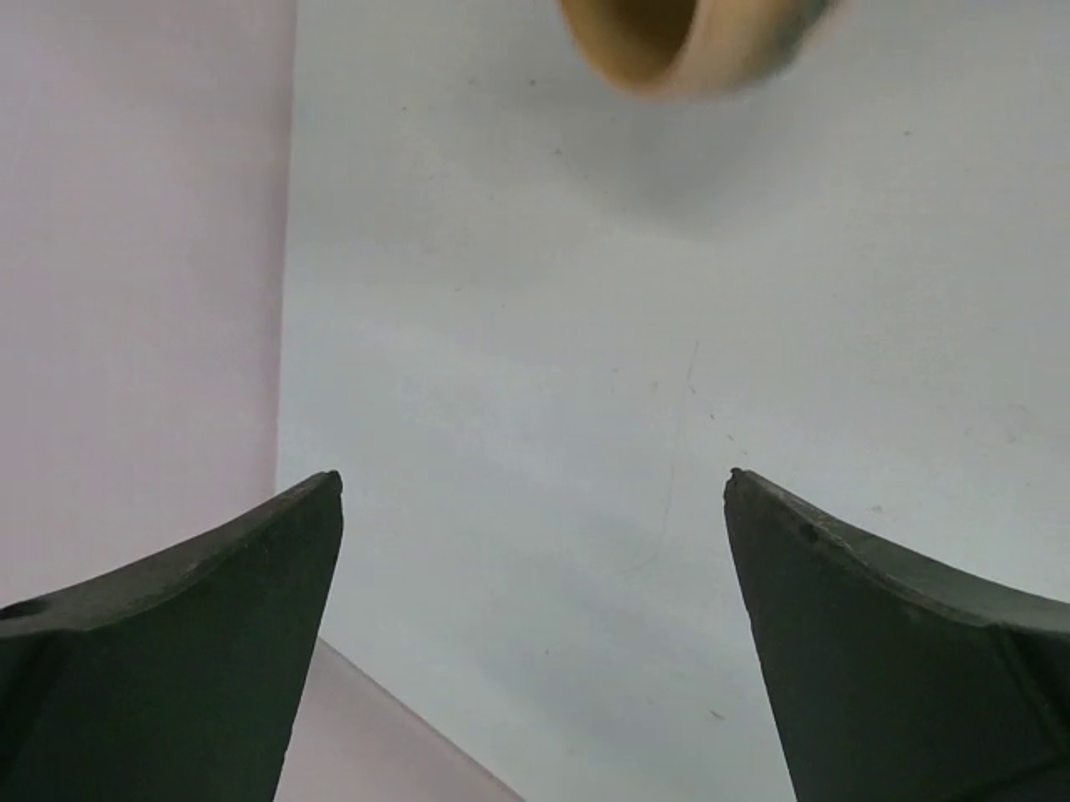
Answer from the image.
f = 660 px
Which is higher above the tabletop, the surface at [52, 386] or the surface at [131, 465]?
The surface at [52, 386].
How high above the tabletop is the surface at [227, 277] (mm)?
47 millimeters.
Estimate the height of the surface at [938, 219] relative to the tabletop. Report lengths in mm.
0 millimeters.
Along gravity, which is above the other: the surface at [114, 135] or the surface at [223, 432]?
The surface at [114, 135].
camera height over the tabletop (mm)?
352 millimeters.
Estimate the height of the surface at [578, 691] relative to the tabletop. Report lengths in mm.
0 millimeters.
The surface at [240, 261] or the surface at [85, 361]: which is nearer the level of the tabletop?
The surface at [240, 261].
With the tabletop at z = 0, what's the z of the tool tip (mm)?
237 millimeters.
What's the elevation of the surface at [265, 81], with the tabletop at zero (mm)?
19 millimeters.
